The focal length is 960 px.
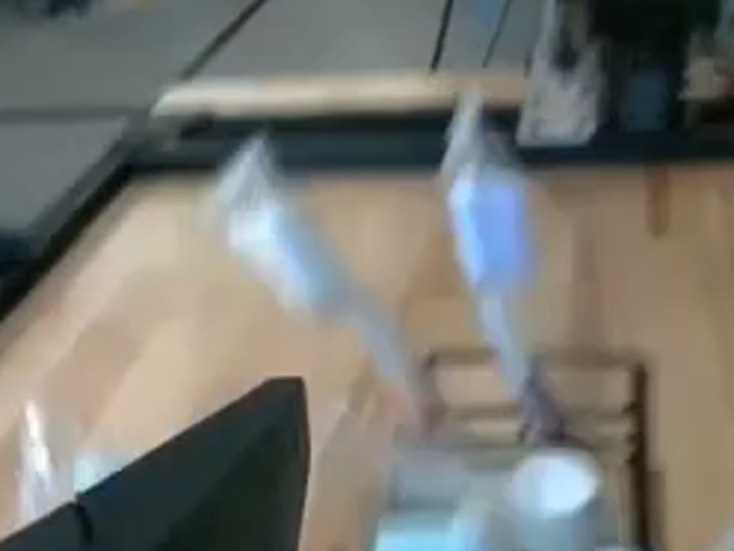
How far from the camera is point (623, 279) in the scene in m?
0.522

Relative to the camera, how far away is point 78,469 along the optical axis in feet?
1.530

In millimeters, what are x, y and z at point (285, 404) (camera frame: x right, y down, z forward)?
(-8, 13, 100)

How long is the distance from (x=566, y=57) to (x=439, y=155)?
0.370 feet

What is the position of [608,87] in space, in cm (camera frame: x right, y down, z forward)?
(15.6, -12.1, 60.4)

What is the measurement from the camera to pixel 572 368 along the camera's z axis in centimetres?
46.4

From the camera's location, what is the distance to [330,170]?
695 millimetres

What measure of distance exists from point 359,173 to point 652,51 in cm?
22.3

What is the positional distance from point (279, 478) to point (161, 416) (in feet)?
1.344

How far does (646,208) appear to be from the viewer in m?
0.577

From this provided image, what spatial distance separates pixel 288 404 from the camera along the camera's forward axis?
10.0 cm

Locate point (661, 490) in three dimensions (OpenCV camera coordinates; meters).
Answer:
(0.123, 0.089, 0.391)

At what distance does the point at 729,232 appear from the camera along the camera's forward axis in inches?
21.39

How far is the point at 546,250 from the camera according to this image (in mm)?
557

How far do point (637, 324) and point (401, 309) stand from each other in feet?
0.421

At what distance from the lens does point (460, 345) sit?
1.616 ft

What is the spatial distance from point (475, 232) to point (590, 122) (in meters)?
0.429
